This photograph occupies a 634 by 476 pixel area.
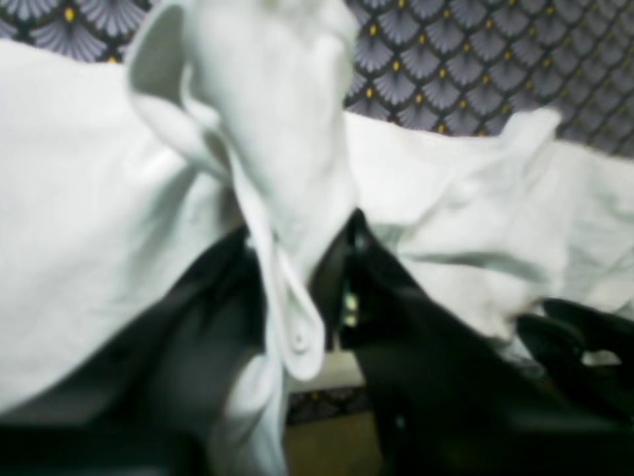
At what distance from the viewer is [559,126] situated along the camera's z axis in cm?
28.8

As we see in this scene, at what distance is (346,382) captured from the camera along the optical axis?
0.758 feet

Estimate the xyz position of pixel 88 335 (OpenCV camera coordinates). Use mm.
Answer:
(-103, 44, 155)

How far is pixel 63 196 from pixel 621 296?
382 mm

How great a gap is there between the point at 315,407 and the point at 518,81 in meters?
0.272

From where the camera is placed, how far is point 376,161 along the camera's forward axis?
21.7 cm

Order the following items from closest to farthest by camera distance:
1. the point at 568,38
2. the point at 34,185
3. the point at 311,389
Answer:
the point at 34,185
the point at 311,389
the point at 568,38

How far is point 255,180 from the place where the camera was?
0.314 ft

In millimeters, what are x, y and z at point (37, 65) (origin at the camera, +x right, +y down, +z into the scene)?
(-126, -78, 154)

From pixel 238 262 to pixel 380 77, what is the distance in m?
0.189

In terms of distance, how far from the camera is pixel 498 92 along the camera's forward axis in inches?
10.46

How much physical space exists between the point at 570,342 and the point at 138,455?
0.267m

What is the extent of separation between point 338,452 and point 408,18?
11.29 inches

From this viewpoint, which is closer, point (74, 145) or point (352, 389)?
point (74, 145)

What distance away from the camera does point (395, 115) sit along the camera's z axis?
238 millimetres

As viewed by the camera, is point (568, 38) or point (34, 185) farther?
point (568, 38)

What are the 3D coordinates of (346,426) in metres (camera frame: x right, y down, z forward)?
(0.019, 0.124, 0.237)

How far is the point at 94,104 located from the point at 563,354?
300 millimetres

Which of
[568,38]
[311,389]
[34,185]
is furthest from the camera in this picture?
[568,38]

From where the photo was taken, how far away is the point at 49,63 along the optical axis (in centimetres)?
15.6

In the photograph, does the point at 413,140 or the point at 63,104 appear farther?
the point at 413,140

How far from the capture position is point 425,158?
229 mm

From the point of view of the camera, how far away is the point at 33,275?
0.148 meters
